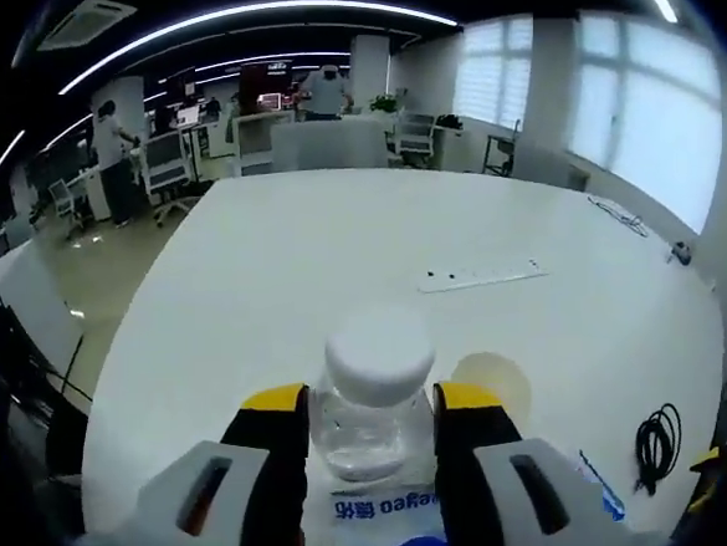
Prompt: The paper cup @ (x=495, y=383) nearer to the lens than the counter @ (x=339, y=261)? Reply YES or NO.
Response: YES

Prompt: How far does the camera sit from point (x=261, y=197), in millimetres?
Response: From where the picture was taken, point (x=261, y=197) is about 607 millimetres away.

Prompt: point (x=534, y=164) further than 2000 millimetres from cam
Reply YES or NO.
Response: NO

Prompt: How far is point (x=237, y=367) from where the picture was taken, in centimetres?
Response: From the lens, point (x=237, y=367) is about 24 centimetres away.

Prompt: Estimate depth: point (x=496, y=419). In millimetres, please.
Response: From the viewpoint of this photo, point (x=496, y=419) is 69 millimetres away.

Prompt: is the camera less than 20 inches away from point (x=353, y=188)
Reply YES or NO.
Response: NO

